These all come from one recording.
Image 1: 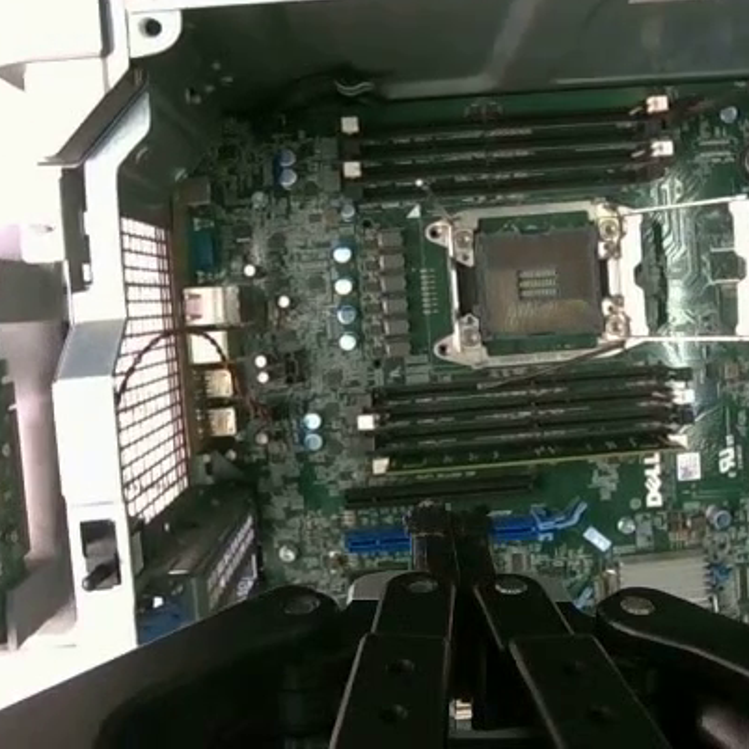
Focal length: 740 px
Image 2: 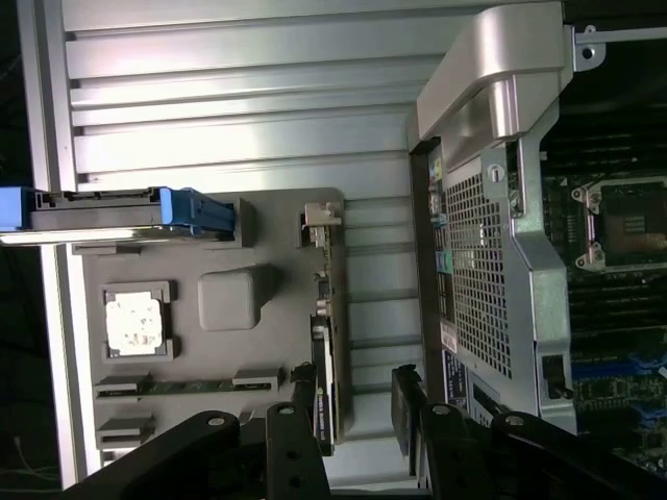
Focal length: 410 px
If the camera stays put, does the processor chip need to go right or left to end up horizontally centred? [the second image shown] Right.
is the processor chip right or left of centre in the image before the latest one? Right.
